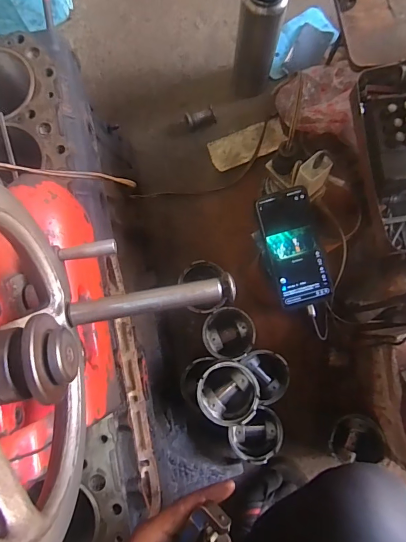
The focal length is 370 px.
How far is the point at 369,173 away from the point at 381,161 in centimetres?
1.7

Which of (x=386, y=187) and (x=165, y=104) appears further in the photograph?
(x=165, y=104)

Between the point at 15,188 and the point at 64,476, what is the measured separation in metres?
0.271

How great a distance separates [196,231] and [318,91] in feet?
1.144

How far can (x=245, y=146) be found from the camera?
31.24 inches

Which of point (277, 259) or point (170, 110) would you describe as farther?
point (170, 110)

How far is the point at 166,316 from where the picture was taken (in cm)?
73.9

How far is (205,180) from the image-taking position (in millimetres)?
787

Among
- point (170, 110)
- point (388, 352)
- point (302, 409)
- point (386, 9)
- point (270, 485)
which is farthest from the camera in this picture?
point (170, 110)

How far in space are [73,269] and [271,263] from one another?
0.289 metres

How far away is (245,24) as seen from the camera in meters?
0.663

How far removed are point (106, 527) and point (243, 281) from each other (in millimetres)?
469

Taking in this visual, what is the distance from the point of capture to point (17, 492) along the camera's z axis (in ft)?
0.471

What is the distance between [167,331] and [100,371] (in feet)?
1.210

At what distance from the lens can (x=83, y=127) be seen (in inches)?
19.97

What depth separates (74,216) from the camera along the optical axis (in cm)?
38.8

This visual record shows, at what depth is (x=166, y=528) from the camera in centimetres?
30.2

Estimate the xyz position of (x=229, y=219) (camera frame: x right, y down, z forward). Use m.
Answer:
(0.055, -0.106, 0.772)

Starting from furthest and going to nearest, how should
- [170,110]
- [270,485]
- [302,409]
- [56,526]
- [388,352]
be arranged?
[170,110] → [302,409] → [270,485] → [388,352] → [56,526]

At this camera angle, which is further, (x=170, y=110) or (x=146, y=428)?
(x=170, y=110)

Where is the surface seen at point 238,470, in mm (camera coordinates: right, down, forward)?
(65, 363, 658)

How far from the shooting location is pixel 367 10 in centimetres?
44.5

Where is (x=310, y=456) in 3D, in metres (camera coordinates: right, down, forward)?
(0.206, 0.354, 0.688)
